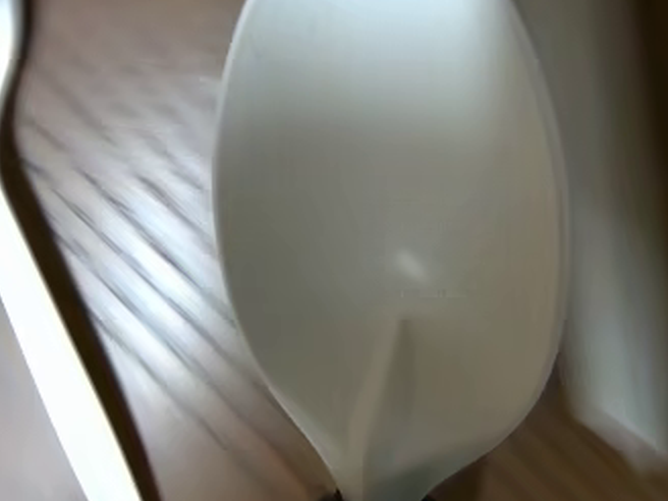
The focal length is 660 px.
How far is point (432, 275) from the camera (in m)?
0.115
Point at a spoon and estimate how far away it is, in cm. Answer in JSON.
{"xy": [392, 182], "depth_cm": 10.9}
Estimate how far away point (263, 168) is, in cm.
11.1
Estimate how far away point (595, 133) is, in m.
0.111
